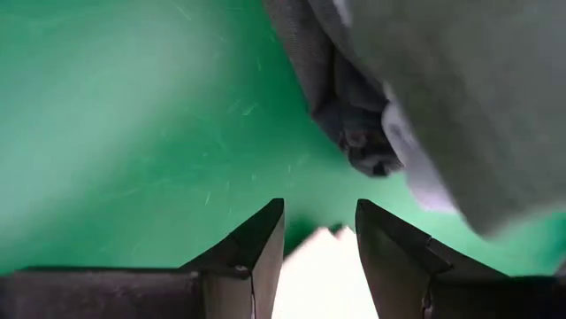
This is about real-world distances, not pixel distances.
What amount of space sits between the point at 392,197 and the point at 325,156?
0.074m

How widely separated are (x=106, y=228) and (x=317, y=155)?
5.70 inches

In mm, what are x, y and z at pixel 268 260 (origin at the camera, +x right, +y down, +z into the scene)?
(-4, 25, 74)

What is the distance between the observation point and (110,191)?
6.69 inches

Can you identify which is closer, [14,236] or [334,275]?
[14,236]

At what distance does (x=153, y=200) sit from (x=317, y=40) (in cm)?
14.4

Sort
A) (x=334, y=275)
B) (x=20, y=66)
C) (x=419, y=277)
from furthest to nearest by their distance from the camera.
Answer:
1. (x=334, y=275)
2. (x=20, y=66)
3. (x=419, y=277)

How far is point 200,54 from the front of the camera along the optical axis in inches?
6.75

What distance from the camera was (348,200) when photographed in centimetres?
22.7

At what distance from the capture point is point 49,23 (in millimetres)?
145

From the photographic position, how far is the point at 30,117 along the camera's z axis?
0.151 meters

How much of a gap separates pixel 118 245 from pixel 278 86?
0.468 ft

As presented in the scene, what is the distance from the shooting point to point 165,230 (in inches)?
7.27

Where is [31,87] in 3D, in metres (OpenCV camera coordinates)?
(-0.133, -0.039, 0.148)

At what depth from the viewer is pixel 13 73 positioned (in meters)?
0.145

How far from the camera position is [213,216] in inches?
7.63

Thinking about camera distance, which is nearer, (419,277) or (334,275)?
(419,277)

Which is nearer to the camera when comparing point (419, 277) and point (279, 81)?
point (419, 277)

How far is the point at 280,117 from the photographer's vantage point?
19.5cm

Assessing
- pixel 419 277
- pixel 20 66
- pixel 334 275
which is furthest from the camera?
pixel 334 275

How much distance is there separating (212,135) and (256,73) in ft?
0.159

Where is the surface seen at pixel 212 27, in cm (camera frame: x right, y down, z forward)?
(-4.4, -8.1, 17.0)

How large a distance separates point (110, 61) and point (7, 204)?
0.314 feet
